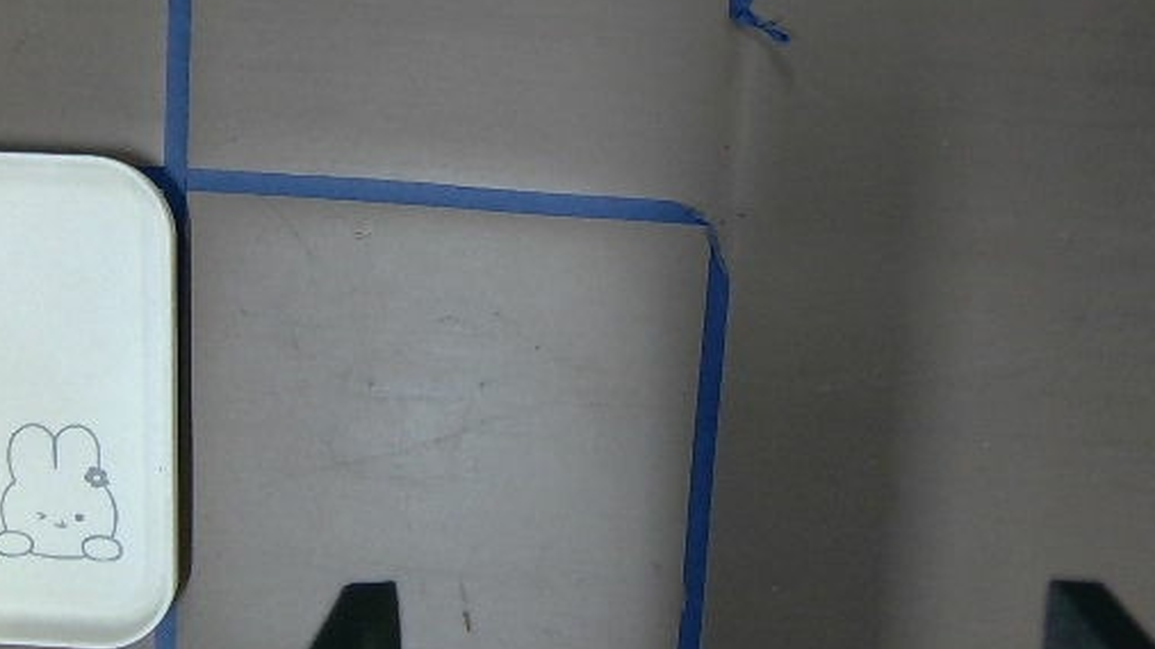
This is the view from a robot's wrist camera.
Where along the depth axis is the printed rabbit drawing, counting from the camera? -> 480 mm
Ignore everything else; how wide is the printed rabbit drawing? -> 50 mm
